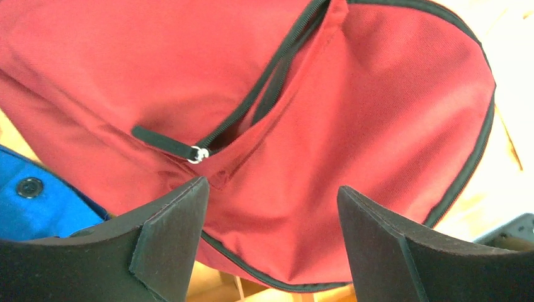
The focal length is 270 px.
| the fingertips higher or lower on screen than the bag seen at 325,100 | Lower |
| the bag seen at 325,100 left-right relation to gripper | Right |
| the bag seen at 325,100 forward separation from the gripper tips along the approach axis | 13 cm |
